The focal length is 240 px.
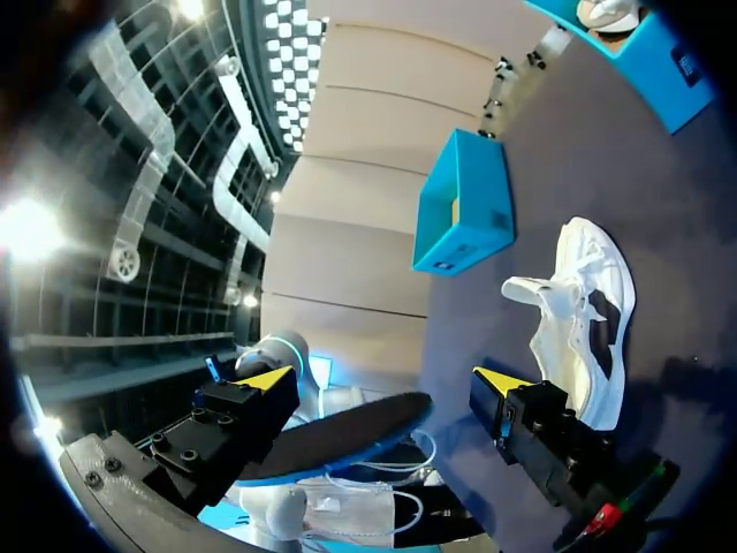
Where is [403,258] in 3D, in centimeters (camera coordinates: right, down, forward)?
(15.8, -20.5, 198.6)

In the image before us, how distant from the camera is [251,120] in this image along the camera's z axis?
454.3cm

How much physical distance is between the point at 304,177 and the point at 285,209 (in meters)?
0.406

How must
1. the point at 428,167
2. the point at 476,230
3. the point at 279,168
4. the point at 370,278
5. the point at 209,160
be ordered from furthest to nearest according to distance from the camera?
the point at 279,168 → the point at 209,160 → the point at 428,167 → the point at 370,278 → the point at 476,230

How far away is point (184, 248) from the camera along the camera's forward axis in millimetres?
3983

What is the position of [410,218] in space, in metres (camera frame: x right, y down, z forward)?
(0.222, -0.556, 2.013)

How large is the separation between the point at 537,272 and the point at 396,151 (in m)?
2.207

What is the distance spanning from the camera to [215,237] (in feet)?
16.749

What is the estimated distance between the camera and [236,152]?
4.575m

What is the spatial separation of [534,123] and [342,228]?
5.552ft

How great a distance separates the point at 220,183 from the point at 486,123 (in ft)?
18.149

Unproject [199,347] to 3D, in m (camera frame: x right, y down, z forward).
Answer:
(-4.764, 1.646, 4.777)

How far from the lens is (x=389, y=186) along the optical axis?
213.3cm

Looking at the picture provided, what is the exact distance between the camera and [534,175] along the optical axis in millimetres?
397

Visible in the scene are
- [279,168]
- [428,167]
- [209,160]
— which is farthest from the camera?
[279,168]

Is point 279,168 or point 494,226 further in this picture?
point 279,168

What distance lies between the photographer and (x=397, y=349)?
203.1 cm

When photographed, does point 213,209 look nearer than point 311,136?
No

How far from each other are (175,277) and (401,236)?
5.037 m

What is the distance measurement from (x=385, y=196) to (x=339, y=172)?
0.521 m

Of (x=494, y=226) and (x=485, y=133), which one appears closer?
(x=494, y=226)

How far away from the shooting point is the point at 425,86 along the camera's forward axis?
181.6 centimetres

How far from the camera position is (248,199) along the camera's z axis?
5897mm
